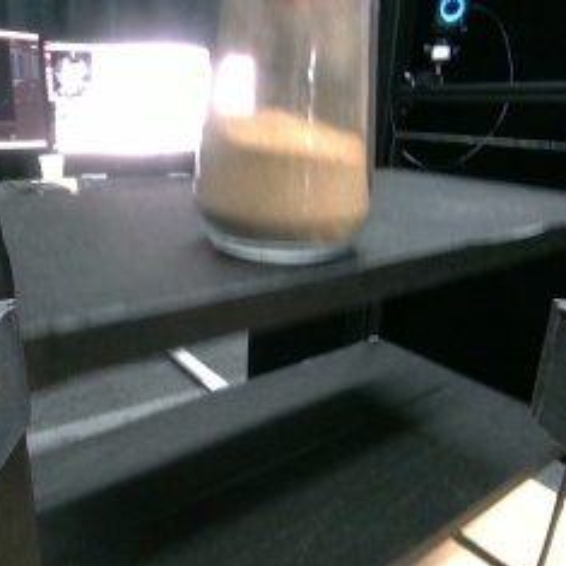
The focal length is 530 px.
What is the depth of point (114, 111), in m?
1.644
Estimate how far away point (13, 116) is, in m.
1.503
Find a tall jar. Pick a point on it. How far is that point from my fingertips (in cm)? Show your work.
Where the fingertips would meet: pixel (271, 324), depth ≈ 11.4 cm
Tall jar: pixel (285, 162), depth ≈ 14.6 cm
Forward = object depth - fingertip depth = 14.6 - 11.4 = 3.2 cm
Right of the fingertips ≈ 0.7 cm
Down from the fingertips ≈ -4.3 cm
Straight-line distance = √(forward² + right² + down²) = √(3.2² + 0.7² + (-4.3)²) = 5.4 cm
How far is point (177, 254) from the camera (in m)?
0.170
